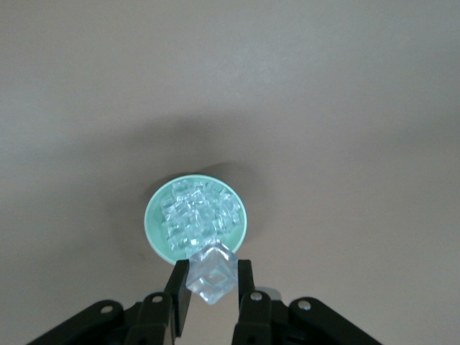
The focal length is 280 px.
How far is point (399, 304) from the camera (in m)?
0.486
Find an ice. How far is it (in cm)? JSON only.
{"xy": [213, 272], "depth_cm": 15.4}
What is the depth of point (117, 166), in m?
0.393
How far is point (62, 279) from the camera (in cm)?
43.4
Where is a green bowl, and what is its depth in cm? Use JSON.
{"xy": [154, 219], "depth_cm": 37.1}
